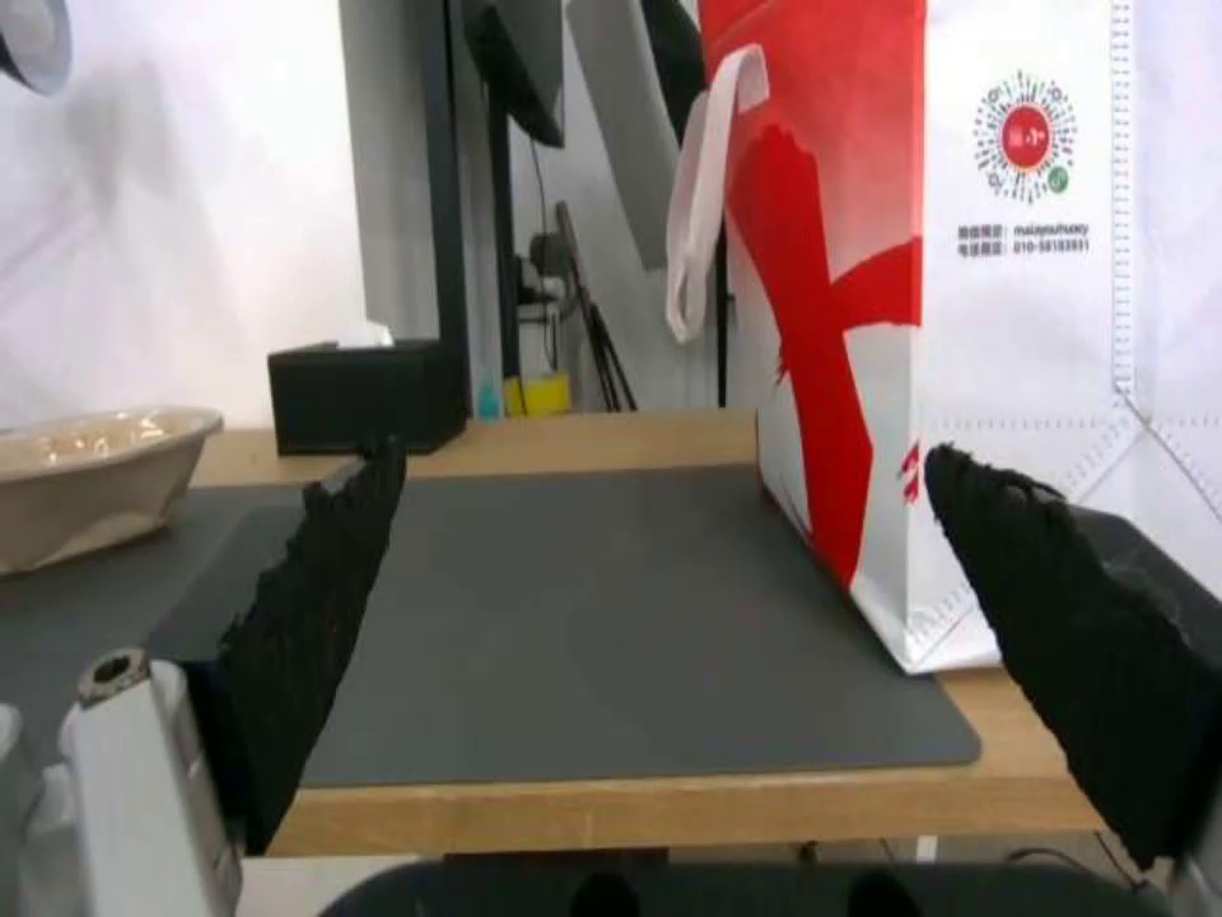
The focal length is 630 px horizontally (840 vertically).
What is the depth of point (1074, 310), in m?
0.28
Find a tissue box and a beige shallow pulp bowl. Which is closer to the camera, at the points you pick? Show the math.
Tissue box: pixel (341, 399), depth ~ 71.7 cm
Beige shallow pulp bowl: pixel (91, 482), depth ~ 45.5 cm
Comparison: 45.5 < 71.7
Answer: beige shallow pulp bowl
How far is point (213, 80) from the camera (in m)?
0.83
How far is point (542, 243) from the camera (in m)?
2.47
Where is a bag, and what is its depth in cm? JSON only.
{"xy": [914, 161], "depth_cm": 28.1}
